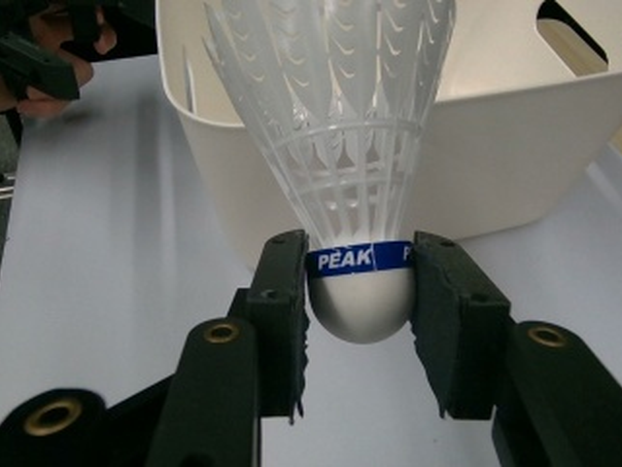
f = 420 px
### checking depth order, the white shuttlecock at (346,146) or the spot at pixel (617,224) nearer the camera? Reply in plain English.
Comparing the white shuttlecock at (346,146) and the spot at pixel (617,224), the smaller distance from the camera belongs to the white shuttlecock at (346,146).

### Depth to the spot at pixel (313,448), please. Reply in plain English.
The z-distance from the camera to the spot at pixel (313,448) is 23.8 cm.

### How far does the camera sit from the spot at pixel (323,238)? Reply in plain English.
The distance between the camera and the spot at pixel (323,238) comes out to 9.1 cm.

### Checking: how far is the spot at pixel (238,141) from my camera right now? Reply in plain English.
The z-distance from the camera to the spot at pixel (238,141) is 17.9 cm.

### The white shuttlecock at (346,146) from the spot at pixel (323,238), distance? Reply in plain English.
A string stretched from the white shuttlecock at (346,146) to the spot at pixel (323,238) would measure 2.0 cm.

### please estimate depth for the spot at pixel (259,185)
Reply in plain English.
The distance between the camera and the spot at pixel (259,185) comes out to 20.9 cm.

### The spot at pixel (516,96) and the spot at pixel (0,236): which is further from the camera? Reply in plain English.
Comparing how far the spot at pixel (516,96) and the spot at pixel (0,236) are from the camera, the farther is the spot at pixel (0,236).

### Straight-line distance, the spot at pixel (617,224) to the spot at pixel (313,448)? Reply in plain English.
The segment joining the spot at pixel (617,224) and the spot at pixel (313,448) has a length of 28.4 cm.

